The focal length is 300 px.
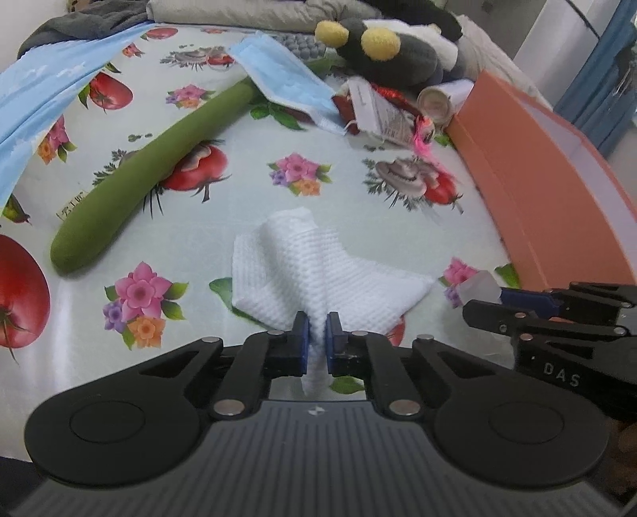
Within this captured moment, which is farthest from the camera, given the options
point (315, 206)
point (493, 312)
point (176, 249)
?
point (315, 206)

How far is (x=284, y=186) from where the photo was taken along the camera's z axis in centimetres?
25.6

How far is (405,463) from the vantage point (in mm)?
42

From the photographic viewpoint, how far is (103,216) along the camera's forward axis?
169 millimetres

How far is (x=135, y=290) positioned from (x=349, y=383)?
153mm

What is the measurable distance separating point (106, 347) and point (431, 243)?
27.4cm

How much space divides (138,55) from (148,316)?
0.413m

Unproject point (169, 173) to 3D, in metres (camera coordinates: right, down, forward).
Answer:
(-0.128, -0.067, 0.230)

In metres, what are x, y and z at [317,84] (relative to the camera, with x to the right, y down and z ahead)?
(-0.001, -0.222, 0.353)

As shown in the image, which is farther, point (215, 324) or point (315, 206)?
point (315, 206)

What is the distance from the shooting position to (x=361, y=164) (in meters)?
0.302

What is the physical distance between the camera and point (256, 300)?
17.4cm

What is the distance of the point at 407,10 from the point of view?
47.6cm

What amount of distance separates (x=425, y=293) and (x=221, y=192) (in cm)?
18.4

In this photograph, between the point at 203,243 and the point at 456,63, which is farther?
the point at 456,63

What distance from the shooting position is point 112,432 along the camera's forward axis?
0.041m

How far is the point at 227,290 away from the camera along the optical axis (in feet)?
0.624

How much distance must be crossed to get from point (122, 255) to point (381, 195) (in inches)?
9.20

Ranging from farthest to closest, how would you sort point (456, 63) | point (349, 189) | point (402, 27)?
point (456, 63), point (402, 27), point (349, 189)

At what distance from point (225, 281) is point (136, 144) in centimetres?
18.0

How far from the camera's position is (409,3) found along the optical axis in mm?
464

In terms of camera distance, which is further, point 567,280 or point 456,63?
point 456,63

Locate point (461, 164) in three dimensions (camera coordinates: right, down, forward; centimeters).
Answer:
(19.7, -11.9, 36.5)
